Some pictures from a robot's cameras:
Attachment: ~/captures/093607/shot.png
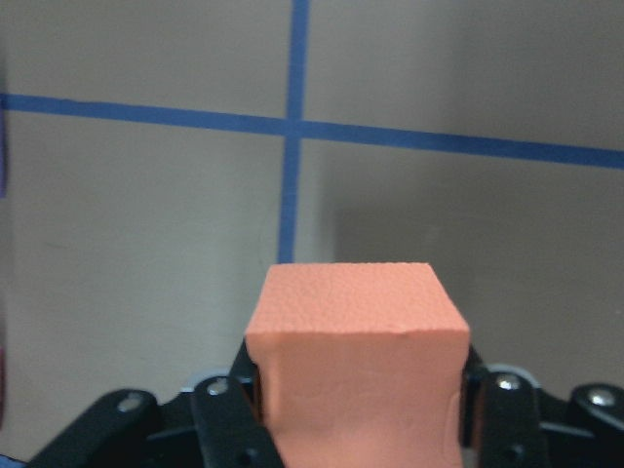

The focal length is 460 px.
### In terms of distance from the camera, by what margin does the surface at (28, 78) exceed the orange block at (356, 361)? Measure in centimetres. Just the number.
13.9

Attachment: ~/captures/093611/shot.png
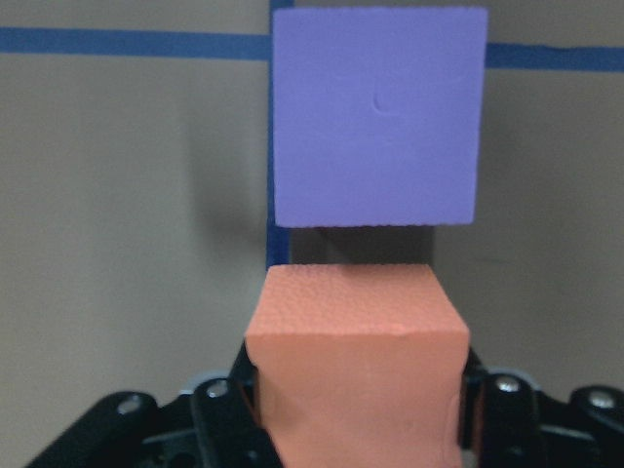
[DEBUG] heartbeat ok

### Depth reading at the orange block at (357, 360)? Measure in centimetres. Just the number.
12.4

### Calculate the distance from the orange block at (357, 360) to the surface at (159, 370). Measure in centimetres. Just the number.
12.7

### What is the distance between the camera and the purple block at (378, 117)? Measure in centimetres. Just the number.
12.8

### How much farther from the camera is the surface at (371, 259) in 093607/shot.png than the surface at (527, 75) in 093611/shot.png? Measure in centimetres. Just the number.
7.4

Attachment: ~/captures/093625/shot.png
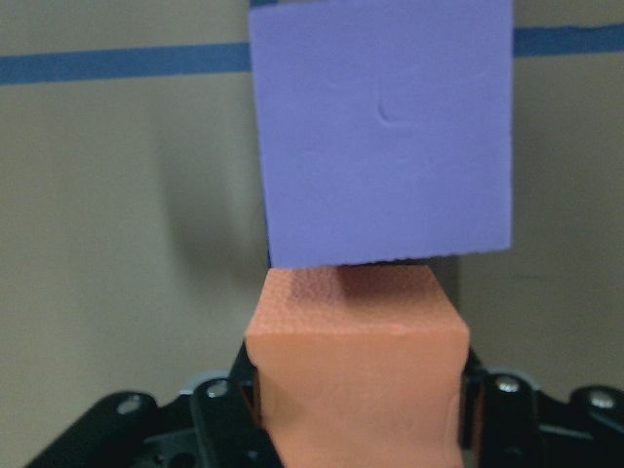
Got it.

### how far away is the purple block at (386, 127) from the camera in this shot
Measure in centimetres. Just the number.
10.5

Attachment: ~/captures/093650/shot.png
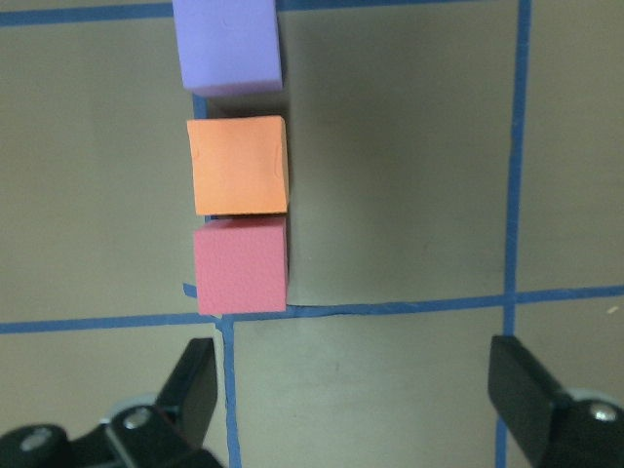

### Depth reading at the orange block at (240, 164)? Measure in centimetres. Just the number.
29.8

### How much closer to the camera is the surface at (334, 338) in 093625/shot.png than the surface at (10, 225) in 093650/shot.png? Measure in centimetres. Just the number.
23.0

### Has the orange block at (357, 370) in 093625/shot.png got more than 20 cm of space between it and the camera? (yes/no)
No.

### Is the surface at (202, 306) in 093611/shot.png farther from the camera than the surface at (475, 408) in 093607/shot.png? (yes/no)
Yes.

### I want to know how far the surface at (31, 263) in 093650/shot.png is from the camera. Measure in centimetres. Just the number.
35.8

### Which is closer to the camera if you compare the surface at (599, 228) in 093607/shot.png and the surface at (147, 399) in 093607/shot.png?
surface at (147, 399) in 093607/shot.png

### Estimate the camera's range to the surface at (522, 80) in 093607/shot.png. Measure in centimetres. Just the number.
24.4

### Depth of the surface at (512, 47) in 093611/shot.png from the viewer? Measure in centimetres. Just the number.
18.6

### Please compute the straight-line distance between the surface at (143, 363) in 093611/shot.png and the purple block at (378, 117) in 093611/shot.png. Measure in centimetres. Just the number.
16.0

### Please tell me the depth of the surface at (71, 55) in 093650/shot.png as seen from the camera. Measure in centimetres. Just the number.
32.5

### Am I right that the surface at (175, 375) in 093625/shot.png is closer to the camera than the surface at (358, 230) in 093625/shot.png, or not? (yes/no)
No.

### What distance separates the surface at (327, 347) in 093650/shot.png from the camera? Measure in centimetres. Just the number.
38.4

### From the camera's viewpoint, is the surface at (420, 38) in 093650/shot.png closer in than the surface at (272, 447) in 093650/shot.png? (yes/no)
Yes.

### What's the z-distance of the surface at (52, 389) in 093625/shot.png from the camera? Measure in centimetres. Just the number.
18.9

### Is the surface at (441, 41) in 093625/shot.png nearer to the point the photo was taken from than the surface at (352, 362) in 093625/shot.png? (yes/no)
Yes.

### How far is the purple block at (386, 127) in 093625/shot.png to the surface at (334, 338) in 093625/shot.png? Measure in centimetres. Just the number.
5.6

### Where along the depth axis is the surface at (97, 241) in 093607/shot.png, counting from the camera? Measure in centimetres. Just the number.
27.7

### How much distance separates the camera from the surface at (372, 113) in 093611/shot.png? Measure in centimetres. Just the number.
12.8

